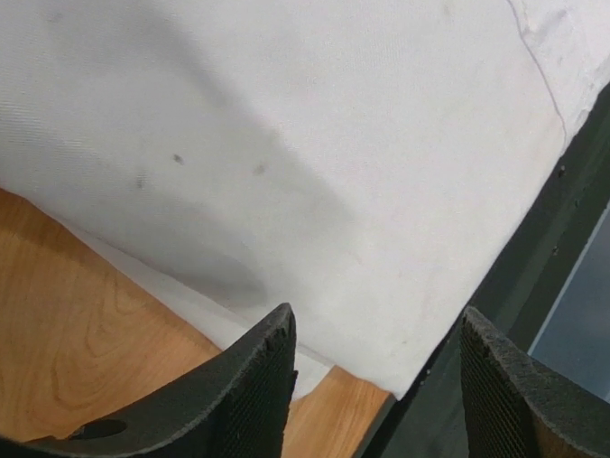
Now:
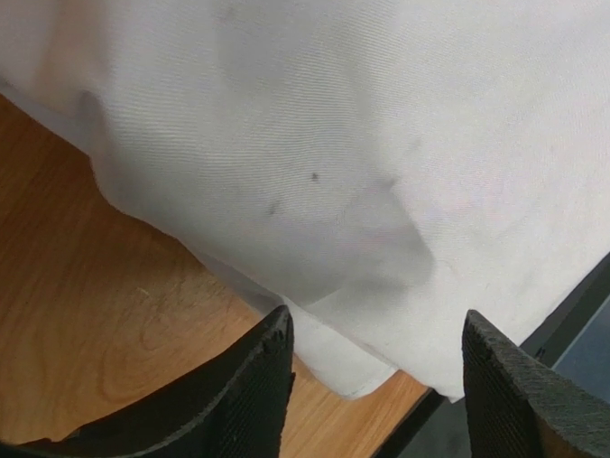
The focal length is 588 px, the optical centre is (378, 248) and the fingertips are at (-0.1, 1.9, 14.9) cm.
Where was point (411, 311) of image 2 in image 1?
[322, 299]
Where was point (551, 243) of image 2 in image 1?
[449, 226]
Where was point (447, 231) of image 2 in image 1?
[333, 216]
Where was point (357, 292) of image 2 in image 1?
[259, 278]
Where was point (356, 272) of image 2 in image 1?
[250, 256]
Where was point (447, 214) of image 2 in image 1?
[328, 199]
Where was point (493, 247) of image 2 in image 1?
[387, 231]
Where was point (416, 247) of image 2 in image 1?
[305, 231]
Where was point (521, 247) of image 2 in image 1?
[418, 232]
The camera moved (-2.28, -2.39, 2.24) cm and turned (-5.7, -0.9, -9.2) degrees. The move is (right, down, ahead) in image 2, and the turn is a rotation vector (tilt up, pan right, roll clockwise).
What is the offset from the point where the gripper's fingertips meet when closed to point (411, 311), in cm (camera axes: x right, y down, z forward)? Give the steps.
Match in image 1: (322, 299)
Lens distortion: small
With the camera's turn undone = (322, 299) rotated by (5.7, 0.9, 9.2) degrees = (329, 232)
Parallax in x = 329 - 411 = -82 px
Pixels from centre = 329 - 378 = -49 px
Depth = (focal length * move right - pixels from centre * move ahead) / parallax = (588 * (-2.28) - (-49) * 2.24) / (-82) = (-1340.64 - (-109.76)) / (-82) = -1230.88 / (-82) = 15.0 cm
Right of the camera = (x - centre x) * depth / focal length = (411 - 378) * 15.0 / 588 = 0.8 cm
Down from the camera = (y - centre y) * depth / focal length = (311 - 248) * 15.0 / 588 = 1.6 cm
From the fingertips = (right, down, depth) - fingertips = (0.8, 1.6, 15.0) - (-0.1, 1.9, 14.9) = (0.9, -0.3, 0.1) cm
Would closing now pinch that exact spot? yes
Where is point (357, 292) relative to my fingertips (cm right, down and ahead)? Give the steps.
Match in image 1: (259, 278)
Lens distortion: small
With the camera's turn undone = (259, 278) rotated by (5.7, 0.9, 9.2) degrees = (270, 201)
Parallax in y = 201 - 292 = -91 px
Pixels from centre = 201 - 248 = -47 px
Depth = (focal length * move down - pixels from centre * move ahead) / parallax = (588 * (-2.39) - (-47) * 2.24) / (-91) = (-1405.32 - (-105.28)) / (-91) = -1300.04 / (-91) = 14.3 cm
Right of the camera = (x - centre x) * depth / focal length = (357 - 378) * 14.3 / 588 = -0.5 cm
Down from the camera = (y - centre y) * depth / focal length = (292 - 248) * 14.3 / 588 = 1.1 cm
From the fingertips = (right, down, depth) - fingertips = (-0.5, 1.1, 14.3) - (-0.1, 1.9, 14.9) = (-0.4, -0.8, -0.6) cm
Would closing now pinch that exact spot? maybe
